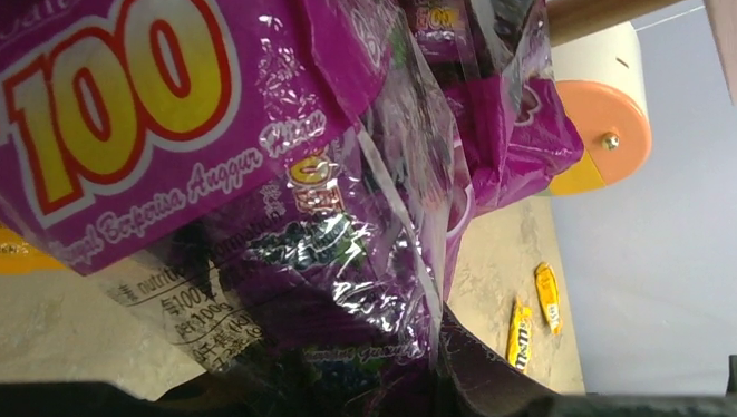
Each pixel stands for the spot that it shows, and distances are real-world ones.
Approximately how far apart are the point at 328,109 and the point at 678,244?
1.004 meters

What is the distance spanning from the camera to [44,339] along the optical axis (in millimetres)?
295

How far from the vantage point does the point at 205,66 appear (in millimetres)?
67

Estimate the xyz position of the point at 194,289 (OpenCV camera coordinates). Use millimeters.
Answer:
(-27, 13, 77)

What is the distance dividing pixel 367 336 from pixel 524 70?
24.1cm

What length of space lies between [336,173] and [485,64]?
0.539 ft

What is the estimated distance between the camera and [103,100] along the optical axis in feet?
0.230

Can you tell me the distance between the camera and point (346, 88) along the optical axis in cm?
7.5

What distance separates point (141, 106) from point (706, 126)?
100.5cm

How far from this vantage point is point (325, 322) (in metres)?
0.079

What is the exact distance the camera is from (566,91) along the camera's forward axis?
0.557 m

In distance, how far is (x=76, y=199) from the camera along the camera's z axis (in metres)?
0.073

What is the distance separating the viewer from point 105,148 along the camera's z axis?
71 millimetres

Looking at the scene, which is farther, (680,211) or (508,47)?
(680,211)

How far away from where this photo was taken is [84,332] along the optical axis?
0.311 metres

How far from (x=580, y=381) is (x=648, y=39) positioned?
27.67 inches

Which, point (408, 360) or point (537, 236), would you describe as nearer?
point (408, 360)

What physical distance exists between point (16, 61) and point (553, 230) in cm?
101.1

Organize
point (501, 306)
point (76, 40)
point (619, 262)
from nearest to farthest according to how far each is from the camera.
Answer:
point (76, 40) → point (501, 306) → point (619, 262)

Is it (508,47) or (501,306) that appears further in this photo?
(501,306)

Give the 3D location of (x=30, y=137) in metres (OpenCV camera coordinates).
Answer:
(-0.049, -0.010, 0.073)

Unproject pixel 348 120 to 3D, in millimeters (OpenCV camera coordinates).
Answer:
(-3, -13, 75)

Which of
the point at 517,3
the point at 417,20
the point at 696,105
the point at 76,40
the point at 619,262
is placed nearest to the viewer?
the point at 76,40
